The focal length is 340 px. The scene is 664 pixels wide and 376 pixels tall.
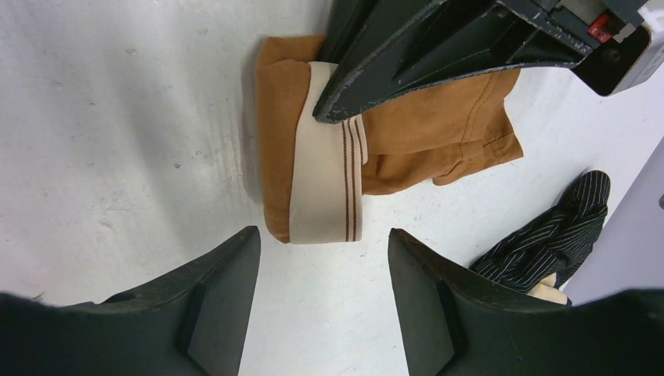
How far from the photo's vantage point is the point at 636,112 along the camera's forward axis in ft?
1.200

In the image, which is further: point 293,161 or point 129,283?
point 129,283

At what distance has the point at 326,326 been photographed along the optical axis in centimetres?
29.6

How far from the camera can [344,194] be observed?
16.2 centimetres

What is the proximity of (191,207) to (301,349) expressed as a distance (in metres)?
0.189

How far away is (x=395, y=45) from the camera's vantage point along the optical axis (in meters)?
0.124

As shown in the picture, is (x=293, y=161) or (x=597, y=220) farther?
(x=597, y=220)

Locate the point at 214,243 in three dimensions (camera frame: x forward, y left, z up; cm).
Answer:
(18.9, 6.4, -3.1)

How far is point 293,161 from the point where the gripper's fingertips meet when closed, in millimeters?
33

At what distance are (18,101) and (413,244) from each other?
14.4 centimetres

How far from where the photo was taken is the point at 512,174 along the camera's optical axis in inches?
12.18

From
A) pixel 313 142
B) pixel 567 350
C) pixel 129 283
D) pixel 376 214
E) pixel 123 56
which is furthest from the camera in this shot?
pixel 376 214

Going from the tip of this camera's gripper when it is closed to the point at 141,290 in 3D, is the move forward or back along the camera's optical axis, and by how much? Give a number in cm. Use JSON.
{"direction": "back", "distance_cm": 7.5}

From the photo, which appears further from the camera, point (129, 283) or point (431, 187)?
point (431, 187)

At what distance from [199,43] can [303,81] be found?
0.043 m

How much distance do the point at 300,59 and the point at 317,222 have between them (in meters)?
0.074

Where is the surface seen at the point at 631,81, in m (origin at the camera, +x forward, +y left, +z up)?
(0.180, -0.162, 0.057)

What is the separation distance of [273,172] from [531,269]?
1.089 ft

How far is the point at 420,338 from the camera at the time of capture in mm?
94

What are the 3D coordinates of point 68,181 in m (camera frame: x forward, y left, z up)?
(0.137, 0.106, 0.003)

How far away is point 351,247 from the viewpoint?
25.1cm

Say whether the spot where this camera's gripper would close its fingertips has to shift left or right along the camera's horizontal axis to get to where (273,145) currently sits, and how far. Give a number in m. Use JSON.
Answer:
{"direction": "left", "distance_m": 0.021}

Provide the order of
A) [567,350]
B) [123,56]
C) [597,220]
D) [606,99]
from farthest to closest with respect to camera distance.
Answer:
[597,220]
[606,99]
[123,56]
[567,350]

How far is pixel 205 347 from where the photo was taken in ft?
0.261

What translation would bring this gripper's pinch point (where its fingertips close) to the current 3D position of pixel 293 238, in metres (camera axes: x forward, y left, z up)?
(0.016, 0.015, -0.006)

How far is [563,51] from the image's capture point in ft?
0.490
